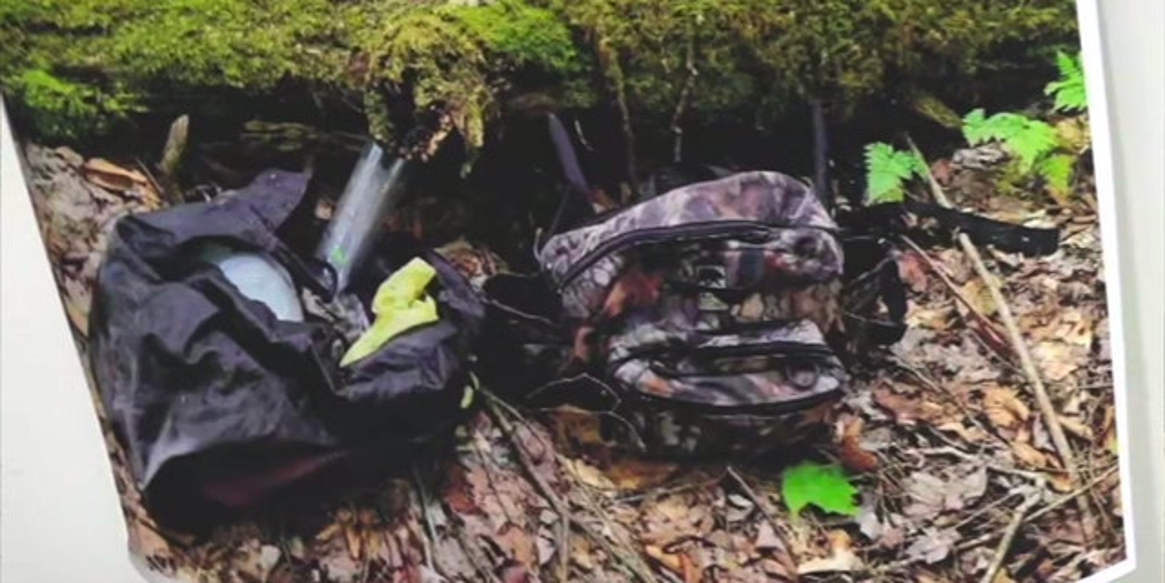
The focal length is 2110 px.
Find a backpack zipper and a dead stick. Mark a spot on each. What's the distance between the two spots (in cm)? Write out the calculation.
Backpack zipper: at (665, 235), depth ≈ 232.8 cm
Dead stick: at (1020, 352), depth ≈ 237.9 cm
Difference across the image ≈ 42.3 cm
Depth difference = 237.9 - 232.8 = 5.1 cm
Total distance = sqrt(difference across the image^2 + depth difference^2) = sqrt(42.3^2 + 5.1^2) = 42.6 cm
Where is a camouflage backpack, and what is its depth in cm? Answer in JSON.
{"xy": [705, 308], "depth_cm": 234.3}
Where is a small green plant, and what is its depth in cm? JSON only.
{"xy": [1042, 135], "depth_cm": 234.1}
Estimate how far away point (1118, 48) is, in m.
2.374
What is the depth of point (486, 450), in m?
2.416
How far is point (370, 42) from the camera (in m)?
2.301
